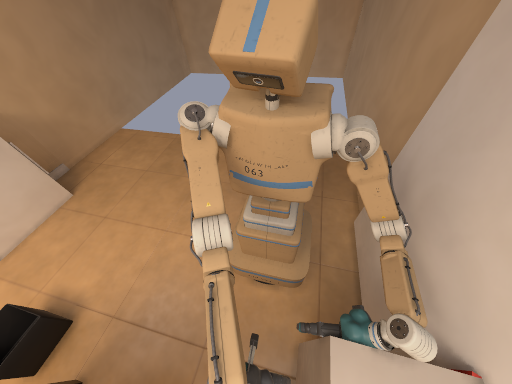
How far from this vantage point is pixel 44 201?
5.307 feet

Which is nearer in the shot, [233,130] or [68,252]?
[233,130]

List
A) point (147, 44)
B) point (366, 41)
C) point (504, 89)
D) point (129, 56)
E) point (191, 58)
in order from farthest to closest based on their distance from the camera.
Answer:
1. point (191, 58)
2. point (147, 44)
3. point (129, 56)
4. point (366, 41)
5. point (504, 89)

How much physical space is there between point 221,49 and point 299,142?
288mm

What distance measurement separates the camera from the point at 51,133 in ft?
6.194

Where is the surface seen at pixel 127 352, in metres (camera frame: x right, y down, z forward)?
(-0.707, 0.883, 1.032)

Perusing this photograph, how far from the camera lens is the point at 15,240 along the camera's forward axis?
58.28 inches

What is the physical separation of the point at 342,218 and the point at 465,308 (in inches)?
40.16

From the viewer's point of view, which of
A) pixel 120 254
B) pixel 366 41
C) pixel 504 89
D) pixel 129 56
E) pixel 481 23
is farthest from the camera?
pixel 129 56

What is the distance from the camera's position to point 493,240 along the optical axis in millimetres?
460

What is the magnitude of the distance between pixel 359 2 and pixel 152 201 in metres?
3.773

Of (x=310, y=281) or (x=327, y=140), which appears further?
(x=310, y=281)

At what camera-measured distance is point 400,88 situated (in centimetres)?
117.5

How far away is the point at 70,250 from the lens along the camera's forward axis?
1.446 metres

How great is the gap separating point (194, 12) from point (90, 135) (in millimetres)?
2700

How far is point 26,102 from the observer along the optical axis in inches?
66.42

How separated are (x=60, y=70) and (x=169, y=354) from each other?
8.912ft

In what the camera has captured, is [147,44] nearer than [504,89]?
No

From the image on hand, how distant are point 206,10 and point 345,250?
13.528 feet

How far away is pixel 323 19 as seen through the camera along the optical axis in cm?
285.8

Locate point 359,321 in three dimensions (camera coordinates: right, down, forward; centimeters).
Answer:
(29.3, 36.7, 53.2)

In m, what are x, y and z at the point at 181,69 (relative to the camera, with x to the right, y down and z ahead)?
(-1.438, -2.365, 3.623)

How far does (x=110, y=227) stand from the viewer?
5.127 ft
